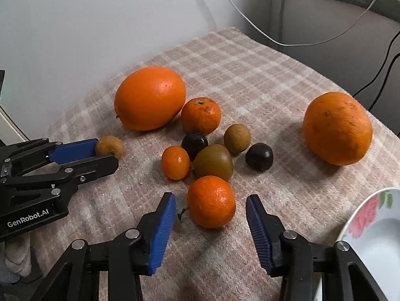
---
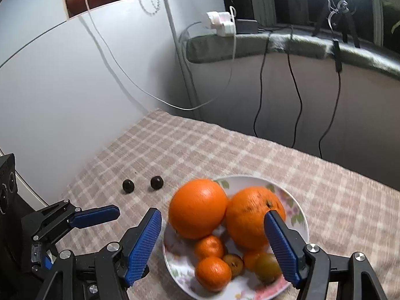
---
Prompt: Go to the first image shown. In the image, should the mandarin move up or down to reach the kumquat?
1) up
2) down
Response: 2

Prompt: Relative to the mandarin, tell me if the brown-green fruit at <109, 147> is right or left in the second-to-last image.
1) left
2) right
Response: 1

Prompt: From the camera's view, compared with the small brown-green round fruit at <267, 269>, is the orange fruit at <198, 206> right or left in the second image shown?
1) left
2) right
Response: 1

